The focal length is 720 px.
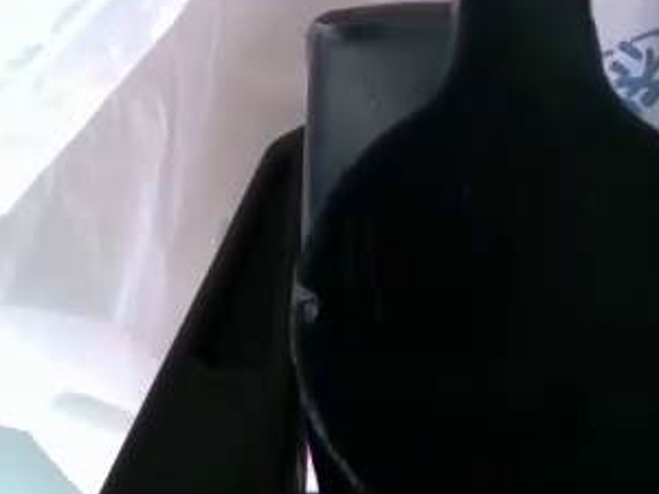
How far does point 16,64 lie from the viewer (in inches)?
7.24

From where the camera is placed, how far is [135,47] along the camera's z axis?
0.624 ft

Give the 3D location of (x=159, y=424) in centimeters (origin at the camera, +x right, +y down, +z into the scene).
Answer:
(-1.8, 1.9, 7.8)

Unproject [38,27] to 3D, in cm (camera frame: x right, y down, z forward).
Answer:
(-7.3, -5.6, 18.0)

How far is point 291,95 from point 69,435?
16.4cm

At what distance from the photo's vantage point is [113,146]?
284 mm

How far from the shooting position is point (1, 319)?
0.798 ft

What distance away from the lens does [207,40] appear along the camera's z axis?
30.1 centimetres

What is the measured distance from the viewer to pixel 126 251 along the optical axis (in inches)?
11.58

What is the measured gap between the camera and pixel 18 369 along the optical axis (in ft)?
0.744

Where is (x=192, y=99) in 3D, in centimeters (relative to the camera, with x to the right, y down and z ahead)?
(-5.8, -6.4, 30.5)

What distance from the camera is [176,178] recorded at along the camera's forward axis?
30.9 centimetres

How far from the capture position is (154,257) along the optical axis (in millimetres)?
307

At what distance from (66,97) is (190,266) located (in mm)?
136

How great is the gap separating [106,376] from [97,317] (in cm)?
4.5

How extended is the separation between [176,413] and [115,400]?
152mm
